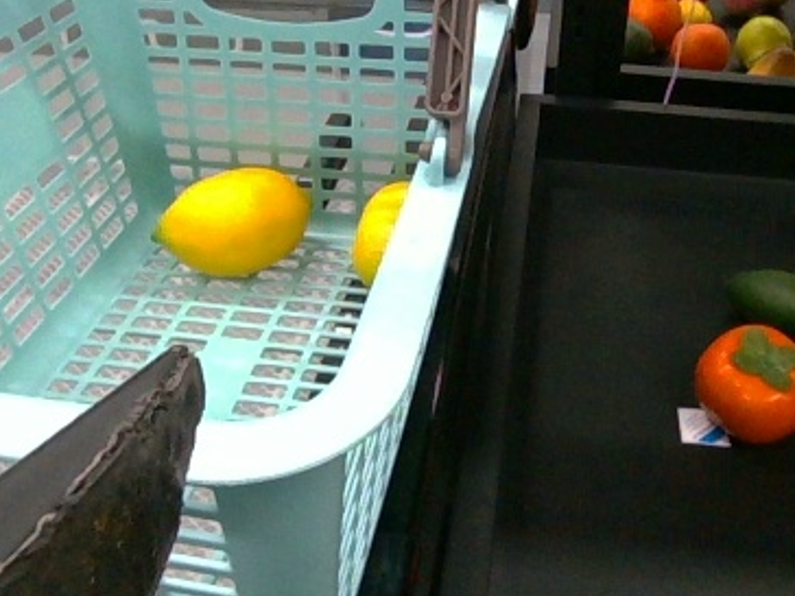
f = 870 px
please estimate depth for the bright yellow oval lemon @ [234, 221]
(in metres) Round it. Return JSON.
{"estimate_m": 0.50}
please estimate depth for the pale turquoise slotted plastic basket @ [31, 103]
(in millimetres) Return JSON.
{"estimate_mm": 466}
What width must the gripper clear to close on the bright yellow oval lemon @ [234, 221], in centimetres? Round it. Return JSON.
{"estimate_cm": 7}
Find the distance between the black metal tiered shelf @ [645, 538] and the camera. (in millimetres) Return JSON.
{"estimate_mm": 567}
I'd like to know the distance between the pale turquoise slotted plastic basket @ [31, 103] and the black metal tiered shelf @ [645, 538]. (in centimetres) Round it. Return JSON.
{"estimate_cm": 46}
